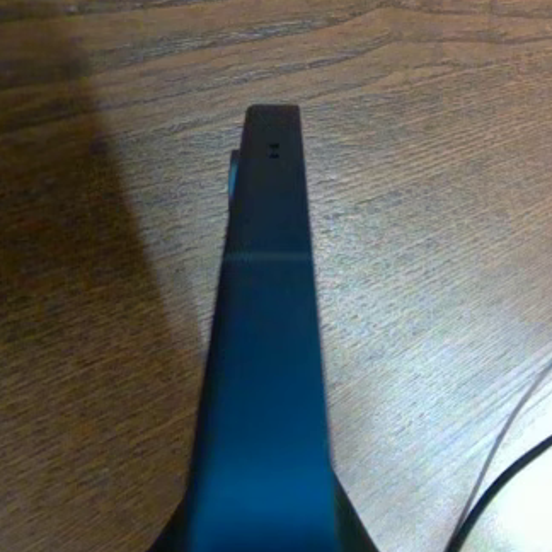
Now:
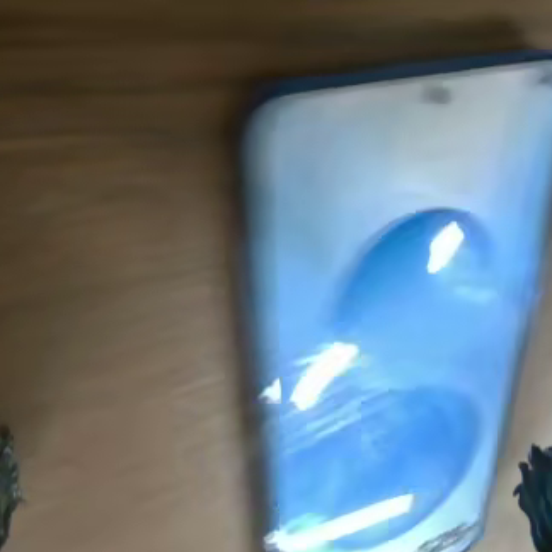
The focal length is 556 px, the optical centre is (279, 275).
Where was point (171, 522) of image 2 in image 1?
out of view
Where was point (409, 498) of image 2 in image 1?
out of view
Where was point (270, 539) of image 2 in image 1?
out of view
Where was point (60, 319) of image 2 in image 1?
out of view
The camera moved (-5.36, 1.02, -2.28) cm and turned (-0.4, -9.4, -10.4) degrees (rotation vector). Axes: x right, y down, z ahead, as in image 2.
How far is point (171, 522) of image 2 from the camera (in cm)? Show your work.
Match in image 1: out of view, so can't triangulate
Depth by eye ~ 13.5 cm
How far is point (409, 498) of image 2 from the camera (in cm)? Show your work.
Match in image 1: out of view, so can't triangulate
Depth by eye ~ 15.8 cm
